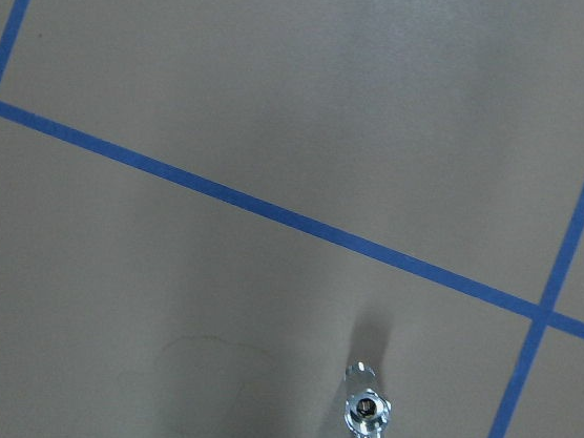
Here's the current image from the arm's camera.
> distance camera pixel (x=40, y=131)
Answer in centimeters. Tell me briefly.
Maybe 33.3 cm.
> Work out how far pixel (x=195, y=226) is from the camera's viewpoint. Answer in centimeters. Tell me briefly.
It's 32.9 cm away.
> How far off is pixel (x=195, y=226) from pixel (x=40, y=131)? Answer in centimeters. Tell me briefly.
Looks like 12.4 cm.
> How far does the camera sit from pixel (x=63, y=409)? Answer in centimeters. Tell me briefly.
It's 33.6 cm away.
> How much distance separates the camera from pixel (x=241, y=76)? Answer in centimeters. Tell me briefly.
The depth is 32.4 cm.
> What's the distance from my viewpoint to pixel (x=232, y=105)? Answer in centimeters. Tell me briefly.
32.5 cm from the camera.
